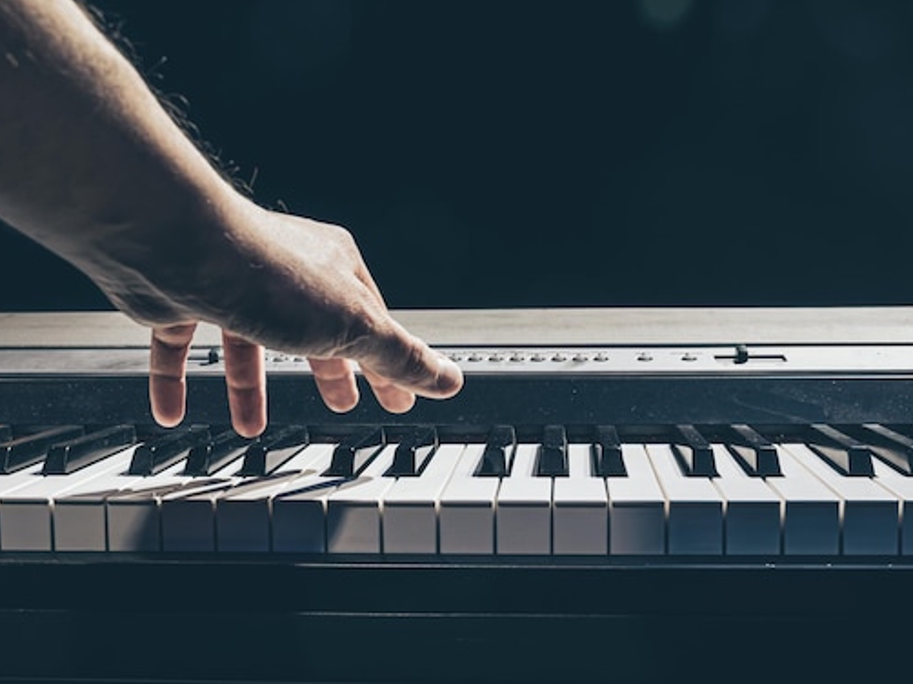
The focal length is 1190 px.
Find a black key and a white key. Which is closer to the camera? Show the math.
Black key: at (26, 450), depth ≈ 54.6 cm
White key: at (39, 504), depth ≈ 49.0 cm
Compare the depths: 49.0 < 54.6
Closer to the camera: white key
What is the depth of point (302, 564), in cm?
48.4
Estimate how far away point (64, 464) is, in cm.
52.9
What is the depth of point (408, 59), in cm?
67.3
